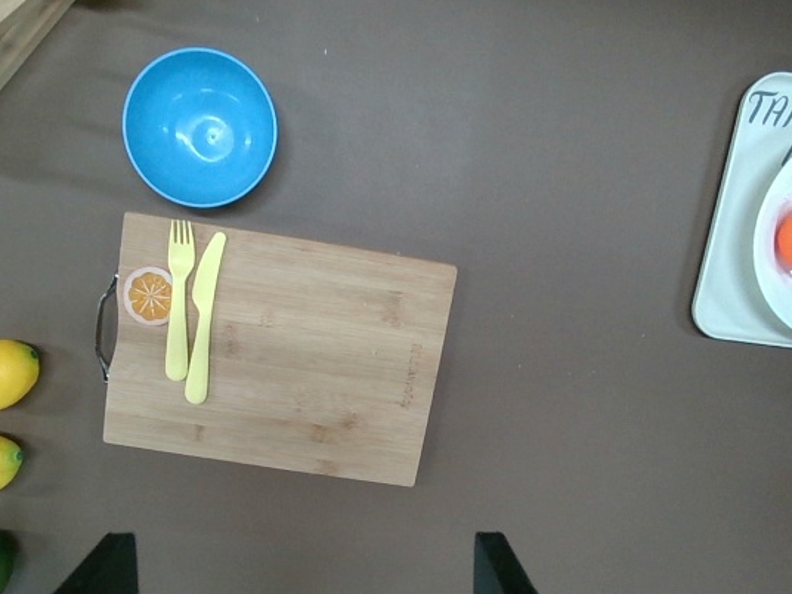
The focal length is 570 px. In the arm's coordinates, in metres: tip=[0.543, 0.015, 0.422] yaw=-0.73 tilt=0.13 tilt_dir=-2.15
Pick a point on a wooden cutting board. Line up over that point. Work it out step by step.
Wooden cutting board: at (327, 340)
Where the gripper would land: (324, 303)
Gap right in the image ≈ 0.001 m
Gap up in the image ≈ -0.038 m
Image right, in the arm's axes = (cos(yaw), sin(yaw)) = (cos(-0.73), sin(-0.73)) = (0.745, -0.667)
Image up, in the arm's axes = (-sin(yaw), cos(yaw)) = (0.667, 0.745)
Move = gap right × image right + gap up × image up = 0.001 × (0.745, -0.667) + (-0.038) × (0.667, 0.745) = (-0.025, -0.029) m
New position = tip + move = (0.543, 0.015) + (-0.025, -0.029) = (0.518, -0.014) m
Length of the move = √((-0.025)² + (-0.029)²) = 0.038 m
Lined up to begin with (within 0.02 m)? 0.038 ≥ 0.02, so no
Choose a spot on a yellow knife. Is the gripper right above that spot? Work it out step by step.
Yellow knife: at (206, 284)
Where the gripper would land: (324, 303)
Gap right in the image ≈ -0.116 m
Gap up in the image ≈ 0.022 m
Image right, in the arm's axes = (cos(yaw), sin(yaw)) = (cos(-0.73), sin(-0.73)) = (0.745, -0.667)
Image up, in the arm's axes = (-sin(yaw), cos(yaw)) = (0.667, 0.745)
Move = gap right × image right + gap up × image up = -0.116 × (0.745, -0.667) + 0.022 × (0.667, 0.745) = (-0.072, 0.094) m
New position = tip + move = (0.543, 0.015) + (-0.072, 0.094) = (0.471, 0.109) m
Length of the move = √((-0.072)² + 0.094²) = 0.118 m
Lined up (within 0.02 m)? 0.118 ≥ 0.02, so no
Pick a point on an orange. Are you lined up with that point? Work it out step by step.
Orange: at (147, 296)
Where the gripper would land: (324, 303)
Gap right in the image ≈ -0.175 m
Gap up in the image ≈ 0.011 m
Image right, in the arm's axes = (cos(yaw), sin(yaw)) = (cos(-0.73), sin(-0.73)) = (0.745, -0.667)
Image up, in the arm's axes = (-sin(yaw), cos(yaw)) = (0.667, 0.745)
Move = gap right × image right + gap up × image up = -0.175 × (0.745, -0.667) + 0.011 × (0.667, 0.745) = (-0.123, 0.125) m
New position = tip + move = (0.543, 0.015) + (-0.123, 0.125) = (0.420, 0.140) m
Length of the move = √((-0.123)² + 0.125²) = 0.175 m
Lined up (within 0.02 m)? 0.175 ≥ 0.02, so no
